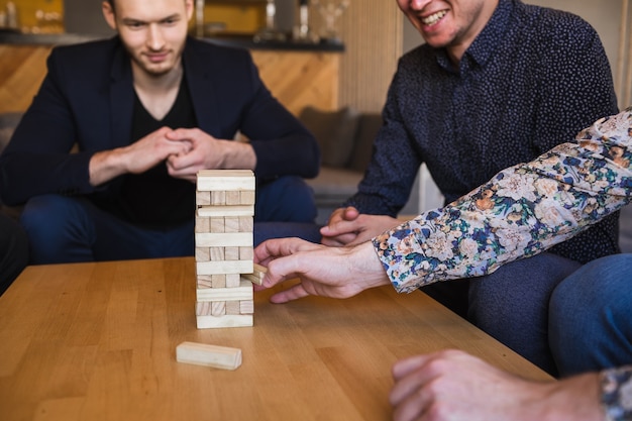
the black t-shirt at (156,182) distance to camera: 2.09 m
pixel (590,342) distance to camera: 1.31 m
the gray cushion at (332,132) distance to camera: 3.37 m
